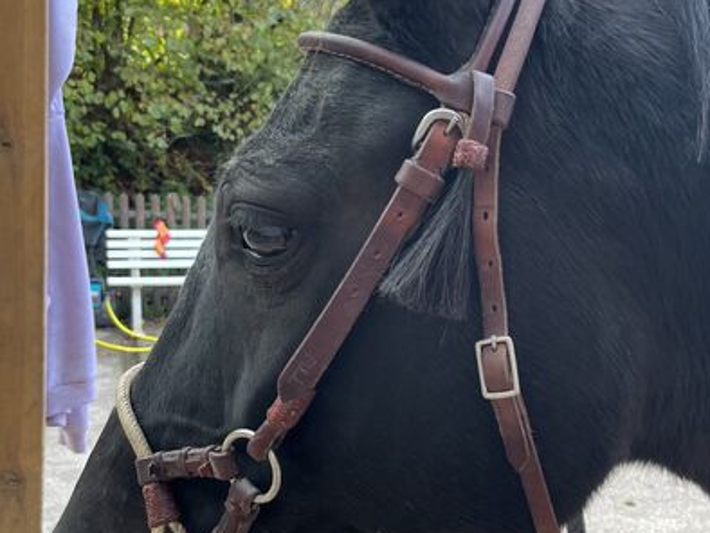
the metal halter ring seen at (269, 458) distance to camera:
784 millimetres
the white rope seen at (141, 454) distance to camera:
855 millimetres
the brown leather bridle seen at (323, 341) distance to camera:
747 millimetres
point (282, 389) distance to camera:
761 millimetres
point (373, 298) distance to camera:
748 millimetres
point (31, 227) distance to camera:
1210 millimetres
